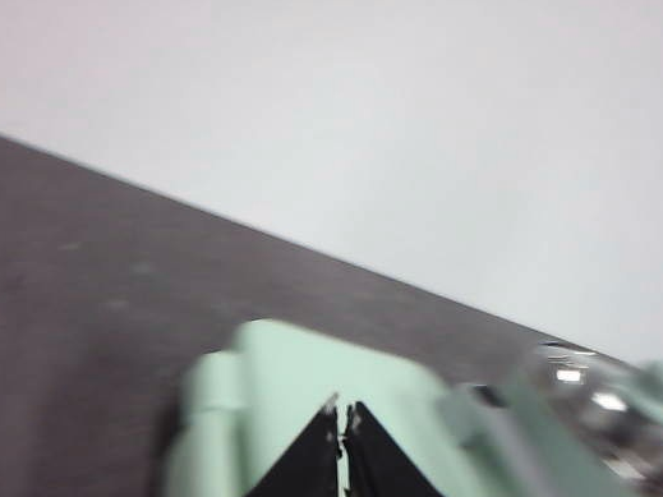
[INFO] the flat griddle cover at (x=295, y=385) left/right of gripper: Left
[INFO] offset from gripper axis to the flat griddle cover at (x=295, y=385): Left 3 centimetres, down 11 centimetres
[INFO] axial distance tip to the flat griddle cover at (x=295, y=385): 20 centimetres
